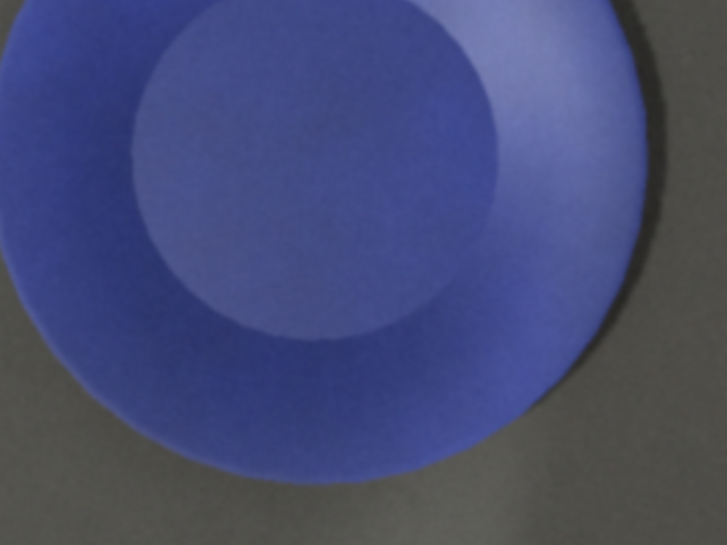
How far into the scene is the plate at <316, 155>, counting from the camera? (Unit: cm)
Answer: 59.5 cm
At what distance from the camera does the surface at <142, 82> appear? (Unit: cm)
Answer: 59.1 cm
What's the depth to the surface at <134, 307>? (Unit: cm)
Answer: 58.4 cm
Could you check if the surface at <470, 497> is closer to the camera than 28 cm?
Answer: no
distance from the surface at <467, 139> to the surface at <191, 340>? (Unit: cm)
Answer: 10.3 cm
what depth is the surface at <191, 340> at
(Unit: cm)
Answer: 58.7 cm
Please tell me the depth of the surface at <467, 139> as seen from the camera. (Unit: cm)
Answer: 59.8 cm
